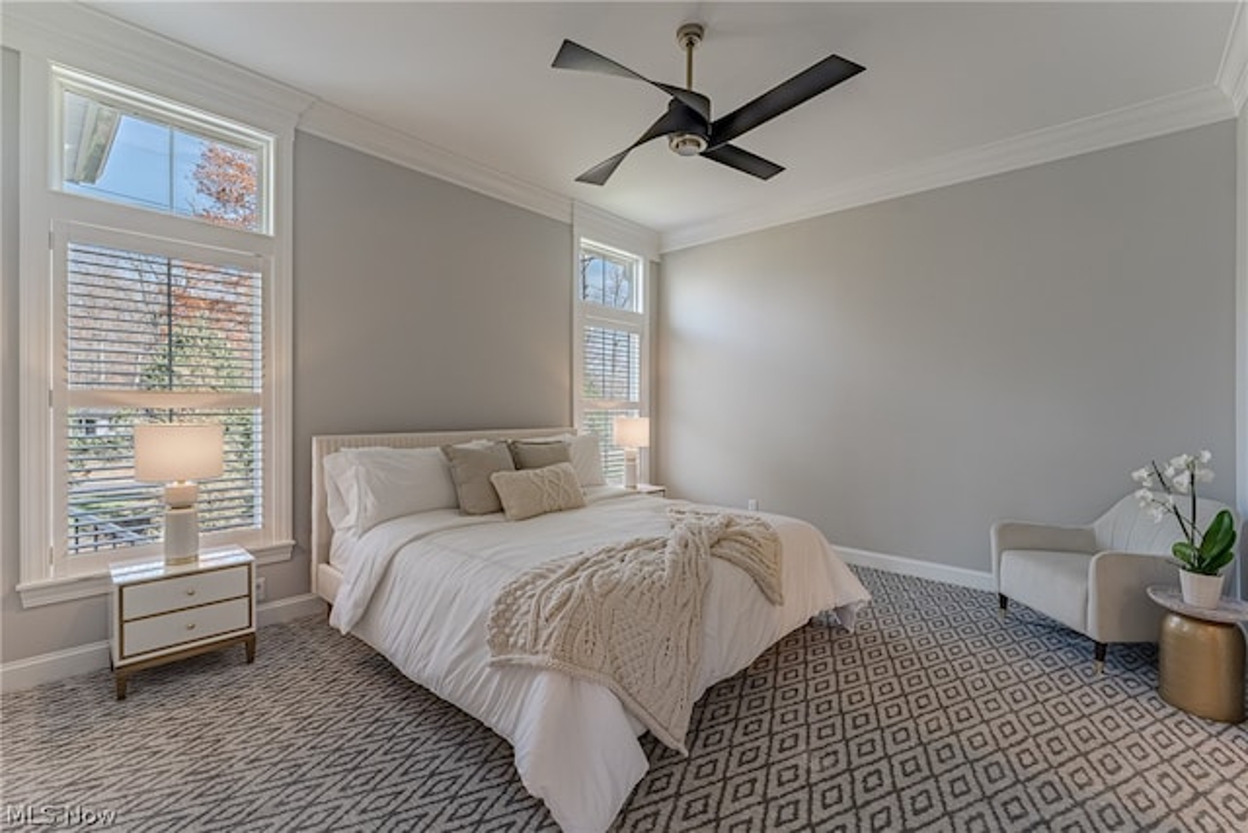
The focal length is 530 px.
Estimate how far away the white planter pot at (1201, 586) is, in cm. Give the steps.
Endpoints: (1179, 582), (1224, 582)
Real size ~ 19.0 cm
Size in the image = 1224 - 1179 = 45 px
Depth = focal length * real size / size in the image = 530 * 19.0 / 45 = 223.8 cm
